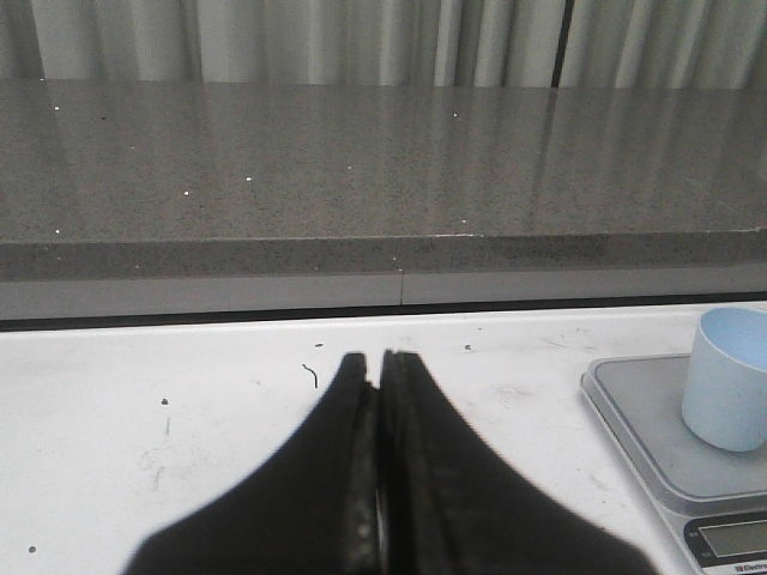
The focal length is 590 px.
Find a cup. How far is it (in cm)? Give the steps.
Pixel: (725, 389)
Edge pixels: (724, 308), (724, 448)
Size in pixels = 448 − 308 = 140 px
True size ≈ 10.0 cm
Depth = focal length × true size / size in pixels = 590 × 10.0 / 140 = 42.1 cm
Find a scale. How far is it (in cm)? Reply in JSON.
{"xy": [707, 490], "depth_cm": 39.6}
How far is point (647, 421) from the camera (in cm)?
45.0
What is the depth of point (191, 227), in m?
0.578
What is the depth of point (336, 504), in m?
0.067
